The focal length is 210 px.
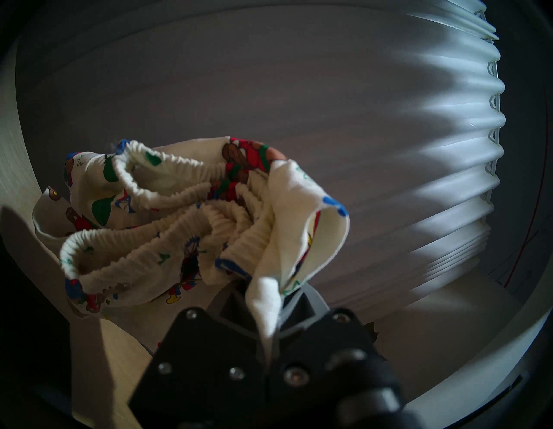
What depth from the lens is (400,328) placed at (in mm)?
1343

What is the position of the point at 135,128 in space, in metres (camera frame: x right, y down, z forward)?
(-0.458, -0.282, 0.650)

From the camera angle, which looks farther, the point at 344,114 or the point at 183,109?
the point at 344,114

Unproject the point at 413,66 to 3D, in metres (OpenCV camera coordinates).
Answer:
(0.635, -0.655, 0.793)

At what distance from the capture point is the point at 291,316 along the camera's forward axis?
84 millimetres

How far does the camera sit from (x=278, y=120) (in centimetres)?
76.2

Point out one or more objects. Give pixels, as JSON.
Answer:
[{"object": "bunched elastic waistband", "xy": [167, 206]}]

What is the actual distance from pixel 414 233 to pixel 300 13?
1.23 meters

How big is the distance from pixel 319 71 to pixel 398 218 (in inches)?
32.55

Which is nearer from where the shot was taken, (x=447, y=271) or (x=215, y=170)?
(x=215, y=170)

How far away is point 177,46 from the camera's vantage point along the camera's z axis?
579mm

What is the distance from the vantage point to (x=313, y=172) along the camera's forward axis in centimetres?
87.7

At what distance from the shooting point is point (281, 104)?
2.429 feet

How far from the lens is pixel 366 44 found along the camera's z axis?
0.71 metres

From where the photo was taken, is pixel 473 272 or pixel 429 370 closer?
pixel 429 370

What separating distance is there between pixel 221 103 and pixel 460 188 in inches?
57.14

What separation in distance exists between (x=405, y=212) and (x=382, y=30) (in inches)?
34.31

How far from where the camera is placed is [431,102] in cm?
89.0
